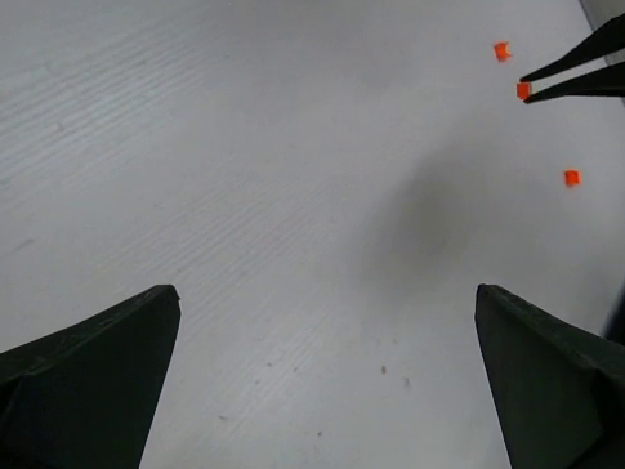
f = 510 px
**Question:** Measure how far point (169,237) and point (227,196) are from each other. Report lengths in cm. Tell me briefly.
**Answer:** Measured in 3D, the distance from point (169,237) to point (227,196) is 4.7 centimeters.

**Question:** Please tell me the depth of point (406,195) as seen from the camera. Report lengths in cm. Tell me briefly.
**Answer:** Seen from the camera, point (406,195) lies at a depth of 41.9 centimeters.

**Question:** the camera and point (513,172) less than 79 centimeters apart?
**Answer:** yep

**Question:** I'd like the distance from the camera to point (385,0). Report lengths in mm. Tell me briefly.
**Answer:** The camera sees point (385,0) at a depth of 437 millimeters.

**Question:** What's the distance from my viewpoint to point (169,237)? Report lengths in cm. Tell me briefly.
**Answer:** From the viewpoint of this photo, point (169,237) is 30.4 centimeters away.

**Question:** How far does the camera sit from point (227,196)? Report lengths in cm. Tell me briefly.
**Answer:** The depth of point (227,196) is 32.9 centimeters.

